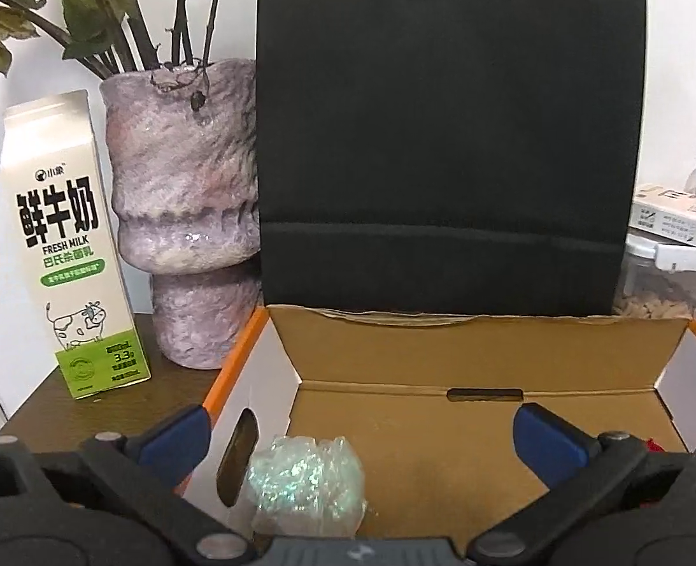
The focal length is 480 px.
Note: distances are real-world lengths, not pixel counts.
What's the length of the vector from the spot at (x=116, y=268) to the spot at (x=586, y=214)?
About 12.9 inches, straight-line.

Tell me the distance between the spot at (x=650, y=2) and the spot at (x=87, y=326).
It's about 21.2 inches.

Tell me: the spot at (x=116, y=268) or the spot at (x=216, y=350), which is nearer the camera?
The spot at (x=116, y=268) is closer to the camera.

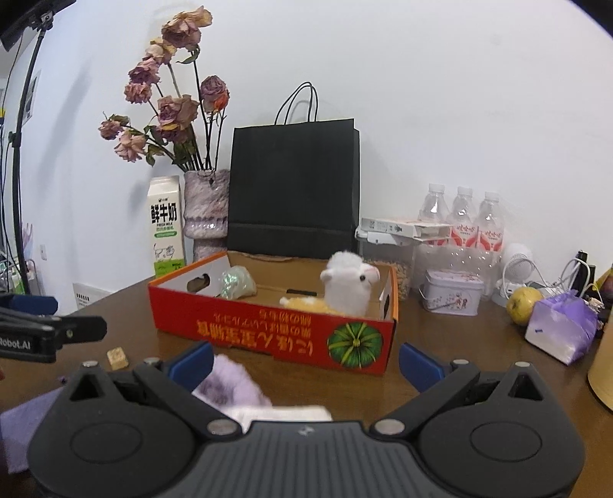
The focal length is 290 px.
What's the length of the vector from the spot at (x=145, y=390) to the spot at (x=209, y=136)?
About 21.1 inches, straight-line.

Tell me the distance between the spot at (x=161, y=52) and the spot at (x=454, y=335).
It's about 29.5 inches.

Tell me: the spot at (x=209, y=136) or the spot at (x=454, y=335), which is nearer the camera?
The spot at (x=454, y=335) is closer to the camera.

